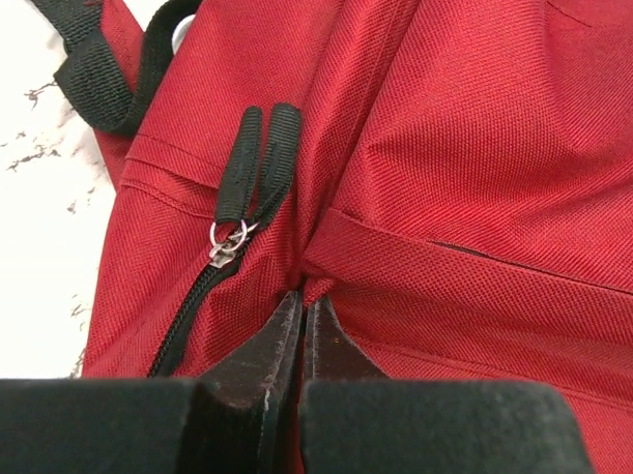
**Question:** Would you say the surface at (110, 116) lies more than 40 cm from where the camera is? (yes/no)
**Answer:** No

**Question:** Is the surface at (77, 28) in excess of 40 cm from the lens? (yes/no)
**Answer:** No

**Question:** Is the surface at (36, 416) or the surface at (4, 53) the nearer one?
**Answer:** Going with the surface at (36, 416).

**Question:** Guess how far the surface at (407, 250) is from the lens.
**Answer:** It's roughly 12.6 cm from the lens.

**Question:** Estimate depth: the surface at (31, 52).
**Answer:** 20.3 cm from the camera.

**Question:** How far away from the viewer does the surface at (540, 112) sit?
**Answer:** The surface at (540, 112) sits about 14.1 cm away.

